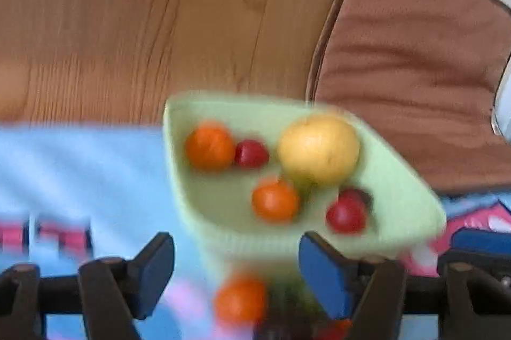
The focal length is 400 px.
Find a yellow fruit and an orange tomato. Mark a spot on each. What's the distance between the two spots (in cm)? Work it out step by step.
Yellow fruit: pixel (320, 146), depth ≈ 29.0 cm
Orange tomato: pixel (210, 146), depth ≈ 29.6 cm
Offset in the image plane ≈ 8.1 cm
Depth offset = 29.6 − 29.0 = 0.6 cm
Distance = √(offset in the image plane² + depth offset²) = √(8.1² + 0.6²) = 8.1 cm
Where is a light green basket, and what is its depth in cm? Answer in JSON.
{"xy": [234, 240], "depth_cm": 18.3}
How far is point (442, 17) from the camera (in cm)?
43.8
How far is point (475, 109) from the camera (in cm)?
54.9
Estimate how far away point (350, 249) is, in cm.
19.4
